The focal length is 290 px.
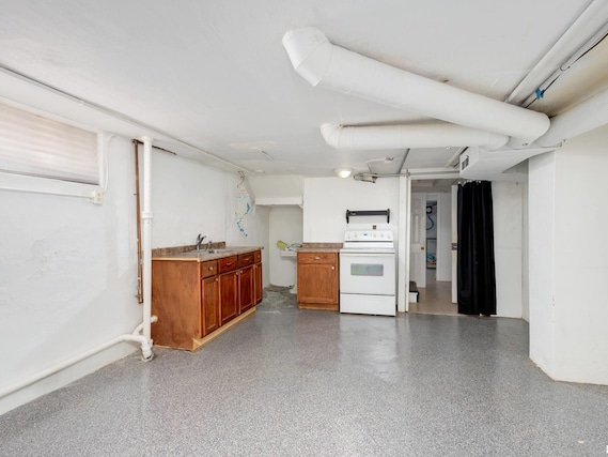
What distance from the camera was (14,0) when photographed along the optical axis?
1117 millimetres

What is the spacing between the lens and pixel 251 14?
1.22 m

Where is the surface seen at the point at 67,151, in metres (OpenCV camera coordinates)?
(-1.93, -0.63, 2.35)

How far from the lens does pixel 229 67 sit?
1622mm

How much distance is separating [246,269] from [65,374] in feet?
7.04

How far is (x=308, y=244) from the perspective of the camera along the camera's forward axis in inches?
200

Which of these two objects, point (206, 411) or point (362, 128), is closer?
point (206, 411)

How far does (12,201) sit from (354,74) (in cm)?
238

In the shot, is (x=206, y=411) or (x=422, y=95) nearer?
(x=422, y=95)

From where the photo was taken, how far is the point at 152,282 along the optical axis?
10.0ft

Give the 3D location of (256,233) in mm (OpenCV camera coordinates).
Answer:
(-901, 102, 5571)

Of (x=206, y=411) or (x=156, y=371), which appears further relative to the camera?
(x=156, y=371)

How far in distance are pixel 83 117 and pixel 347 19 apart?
216 centimetres

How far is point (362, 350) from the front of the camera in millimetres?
2977

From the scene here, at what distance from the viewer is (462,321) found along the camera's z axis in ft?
12.9

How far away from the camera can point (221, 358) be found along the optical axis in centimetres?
279

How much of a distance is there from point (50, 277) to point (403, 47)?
284 centimetres

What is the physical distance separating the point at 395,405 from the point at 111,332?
2.54 m

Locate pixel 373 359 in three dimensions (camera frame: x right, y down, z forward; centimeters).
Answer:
(66, 123, 278)

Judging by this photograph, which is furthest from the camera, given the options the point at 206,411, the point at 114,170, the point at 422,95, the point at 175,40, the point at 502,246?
the point at 502,246

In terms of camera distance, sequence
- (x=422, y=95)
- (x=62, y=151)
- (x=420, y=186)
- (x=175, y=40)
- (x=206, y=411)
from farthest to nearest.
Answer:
(x=420, y=186)
(x=62, y=151)
(x=206, y=411)
(x=422, y=95)
(x=175, y=40)

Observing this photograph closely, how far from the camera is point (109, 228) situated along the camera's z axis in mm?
2675

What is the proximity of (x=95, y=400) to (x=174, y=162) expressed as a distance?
245cm
